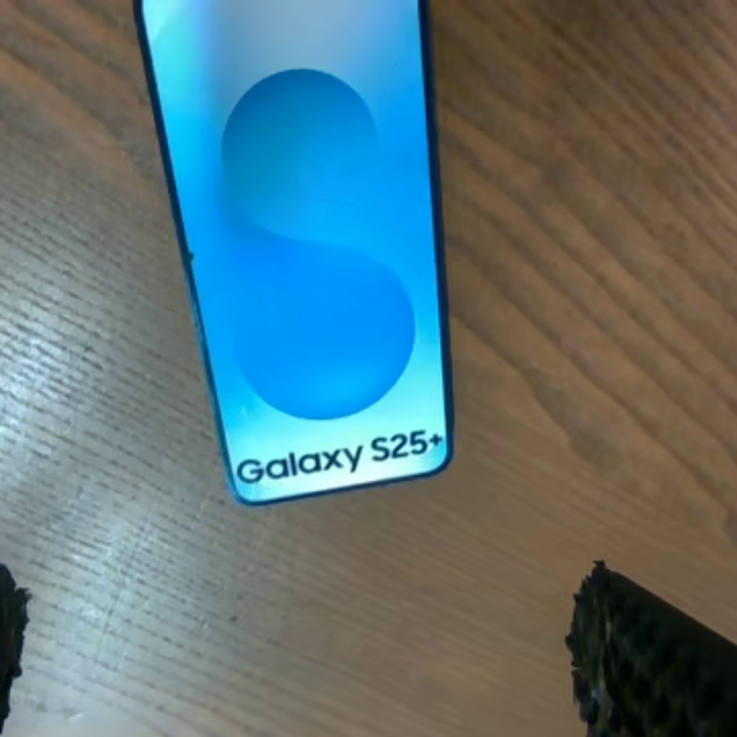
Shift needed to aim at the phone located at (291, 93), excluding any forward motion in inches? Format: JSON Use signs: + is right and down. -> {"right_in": -0.1, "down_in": -2.4}
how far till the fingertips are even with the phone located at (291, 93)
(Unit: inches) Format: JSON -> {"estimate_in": 4.7}
